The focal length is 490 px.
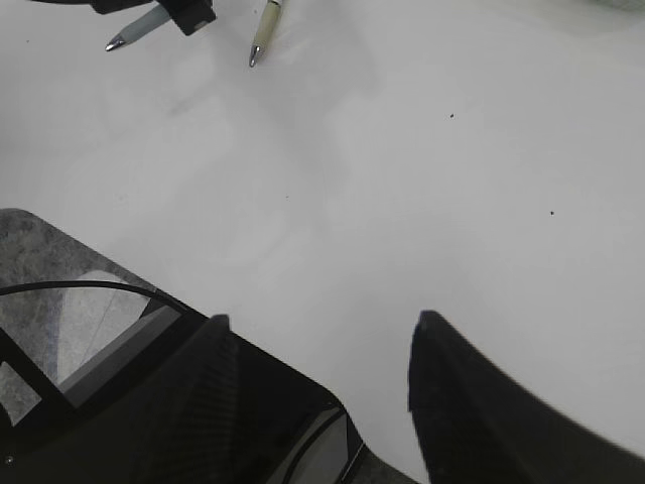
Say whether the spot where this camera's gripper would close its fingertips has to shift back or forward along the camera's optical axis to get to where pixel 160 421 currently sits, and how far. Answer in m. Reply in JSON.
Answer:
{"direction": "back", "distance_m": 0.047}

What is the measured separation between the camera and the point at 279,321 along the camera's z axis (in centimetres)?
39.4

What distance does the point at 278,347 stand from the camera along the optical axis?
39.1 cm

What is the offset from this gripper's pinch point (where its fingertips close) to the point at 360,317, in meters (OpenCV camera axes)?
(0.029, 0.047, 0.262)

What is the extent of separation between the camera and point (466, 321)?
370 mm

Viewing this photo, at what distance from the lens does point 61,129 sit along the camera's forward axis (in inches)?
17.45

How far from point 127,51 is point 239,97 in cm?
11.3

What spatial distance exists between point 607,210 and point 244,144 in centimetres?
28.3

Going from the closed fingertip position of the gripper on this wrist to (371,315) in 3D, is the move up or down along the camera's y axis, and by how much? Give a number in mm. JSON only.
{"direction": "down", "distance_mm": 46}

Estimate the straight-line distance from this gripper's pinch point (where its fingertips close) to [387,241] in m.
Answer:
0.270

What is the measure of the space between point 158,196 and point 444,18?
0.906 feet

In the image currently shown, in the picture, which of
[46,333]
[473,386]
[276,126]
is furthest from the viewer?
[46,333]

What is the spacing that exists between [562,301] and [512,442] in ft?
1.079

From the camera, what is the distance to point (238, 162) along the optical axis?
0.413m

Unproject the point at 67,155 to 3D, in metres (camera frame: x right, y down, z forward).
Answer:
(-0.227, -0.059, 0.440)

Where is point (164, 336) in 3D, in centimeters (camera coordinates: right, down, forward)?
(-22.6, 16.1, 70.6)

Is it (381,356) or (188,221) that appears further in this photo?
(188,221)

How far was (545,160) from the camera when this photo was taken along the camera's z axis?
1.223 ft

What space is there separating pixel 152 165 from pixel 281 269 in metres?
0.145

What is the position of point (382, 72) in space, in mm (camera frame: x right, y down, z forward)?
(47, -122, 400)

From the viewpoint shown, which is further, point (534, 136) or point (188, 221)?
point (188, 221)

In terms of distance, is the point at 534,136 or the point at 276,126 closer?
the point at 534,136

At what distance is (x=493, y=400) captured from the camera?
80mm

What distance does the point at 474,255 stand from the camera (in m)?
0.374

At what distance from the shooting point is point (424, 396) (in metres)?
0.106

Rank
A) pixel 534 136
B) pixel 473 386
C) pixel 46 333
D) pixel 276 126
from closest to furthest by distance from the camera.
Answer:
pixel 473 386 < pixel 534 136 < pixel 276 126 < pixel 46 333

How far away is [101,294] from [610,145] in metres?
1.169
